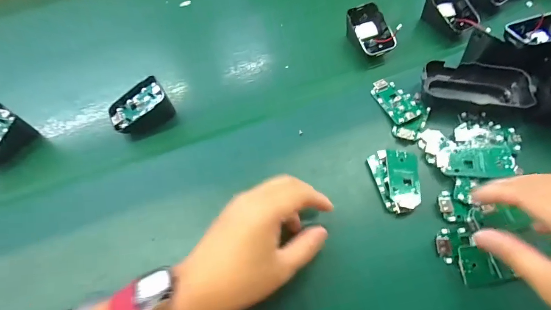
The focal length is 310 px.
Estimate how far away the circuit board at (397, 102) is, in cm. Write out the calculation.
Endpoints: (380, 79), (413, 119)
Real size ≈ 5.9 cm
Size in pixels = √((413 - 380)² + (119 - 79)²) = 52 px
Distance from the camera = focal length · real size / size in pixels = 310 · 5.9 / 52 = 35.2 cm
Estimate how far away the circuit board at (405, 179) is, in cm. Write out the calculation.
Endpoints: (401, 150), (406, 209)
Real size ≈ 5.8 cm
Size in pixels = √((406 - 401)² + (209 - 150)²) = 59 px
Distance from the camera = focal length · real size / size in pixels = 310 · 5.8 / 59 = 30.5 cm
